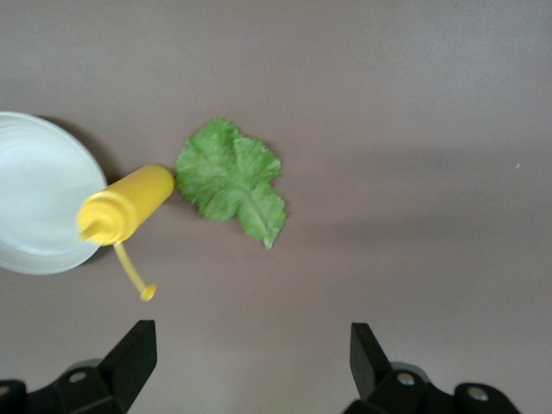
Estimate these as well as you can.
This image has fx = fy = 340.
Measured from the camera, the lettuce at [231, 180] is 40.5 centimetres away.
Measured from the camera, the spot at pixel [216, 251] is 44.9 centimetres away.
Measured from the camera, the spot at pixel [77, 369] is 10.9 centimetres away.
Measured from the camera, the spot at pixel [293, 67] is 37.8 centimetres away.
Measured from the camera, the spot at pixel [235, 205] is 40.8 centimetres away.
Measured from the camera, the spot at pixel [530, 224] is 44.7 centimetres away.
